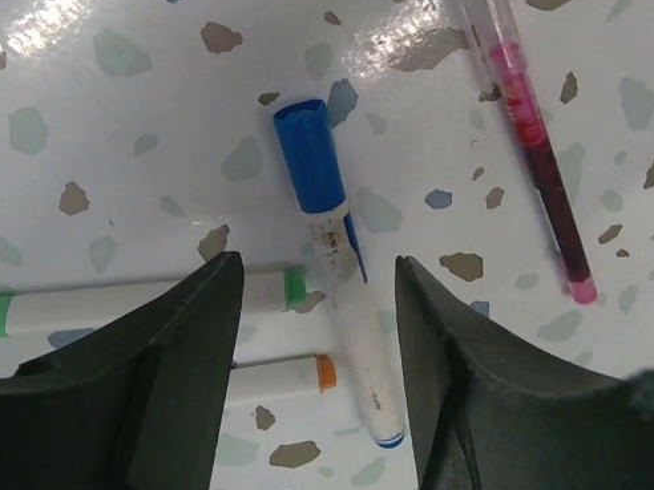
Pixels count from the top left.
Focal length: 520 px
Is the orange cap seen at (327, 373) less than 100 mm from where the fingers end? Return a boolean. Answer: True
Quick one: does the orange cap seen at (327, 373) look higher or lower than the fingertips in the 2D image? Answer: Lower
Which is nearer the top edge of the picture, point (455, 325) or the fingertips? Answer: The fingertips
